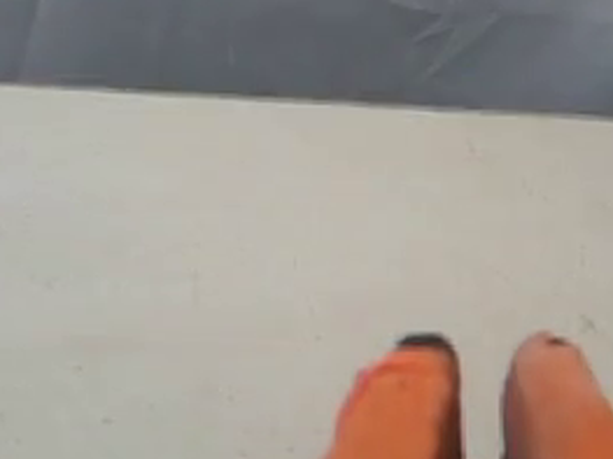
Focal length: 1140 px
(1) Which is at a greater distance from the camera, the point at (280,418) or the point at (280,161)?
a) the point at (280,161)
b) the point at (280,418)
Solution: a)
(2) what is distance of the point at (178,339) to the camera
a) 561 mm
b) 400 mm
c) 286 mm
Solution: b)
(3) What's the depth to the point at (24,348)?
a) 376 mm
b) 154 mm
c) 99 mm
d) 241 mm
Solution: a)
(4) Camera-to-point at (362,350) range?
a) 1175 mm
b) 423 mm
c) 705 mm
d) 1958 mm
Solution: b)
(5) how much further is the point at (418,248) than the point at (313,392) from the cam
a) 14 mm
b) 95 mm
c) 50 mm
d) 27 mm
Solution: b)
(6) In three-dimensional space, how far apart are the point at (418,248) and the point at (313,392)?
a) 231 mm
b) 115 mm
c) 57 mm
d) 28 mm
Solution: b)
